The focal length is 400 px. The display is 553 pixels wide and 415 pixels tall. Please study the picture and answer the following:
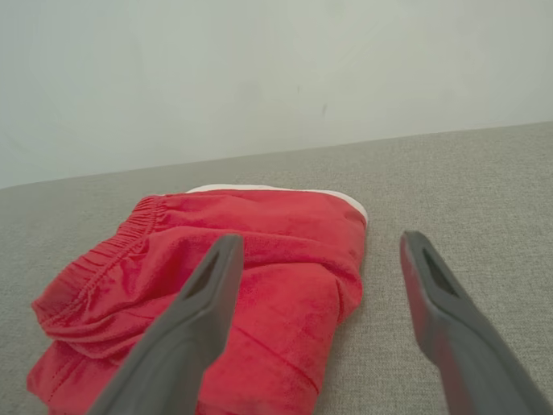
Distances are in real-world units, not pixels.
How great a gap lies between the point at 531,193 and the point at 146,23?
587mm

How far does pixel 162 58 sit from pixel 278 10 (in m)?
0.199

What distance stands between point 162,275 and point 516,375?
0.580 feet

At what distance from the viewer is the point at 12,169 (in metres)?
0.829

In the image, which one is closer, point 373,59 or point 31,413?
point 31,413

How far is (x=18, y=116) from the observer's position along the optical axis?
76.7cm

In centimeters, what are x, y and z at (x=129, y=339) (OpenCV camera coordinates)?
(-7.3, 6.6, 20.3)

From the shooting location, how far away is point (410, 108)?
0.582 meters

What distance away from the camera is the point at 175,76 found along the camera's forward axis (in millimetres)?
657

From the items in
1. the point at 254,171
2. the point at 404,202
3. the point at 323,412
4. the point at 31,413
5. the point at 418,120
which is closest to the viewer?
the point at 323,412

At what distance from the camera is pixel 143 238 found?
0.230 meters

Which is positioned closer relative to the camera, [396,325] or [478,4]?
[396,325]

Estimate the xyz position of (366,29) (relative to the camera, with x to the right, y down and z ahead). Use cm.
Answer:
(12.7, -24.9, 55.0)

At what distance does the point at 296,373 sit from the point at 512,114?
55.4cm

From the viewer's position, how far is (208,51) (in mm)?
625

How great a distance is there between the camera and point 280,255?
0.206 m

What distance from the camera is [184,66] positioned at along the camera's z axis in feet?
2.119

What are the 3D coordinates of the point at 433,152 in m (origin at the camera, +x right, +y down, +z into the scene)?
(0.155, -0.055, 0.372)

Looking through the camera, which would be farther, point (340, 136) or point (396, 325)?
point (340, 136)

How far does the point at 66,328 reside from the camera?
21.2 cm

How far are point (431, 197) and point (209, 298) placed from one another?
24.7 cm

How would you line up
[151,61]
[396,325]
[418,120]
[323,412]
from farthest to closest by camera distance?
[151,61]
[418,120]
[396,325]
[323,412]

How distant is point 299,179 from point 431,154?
0.132 m
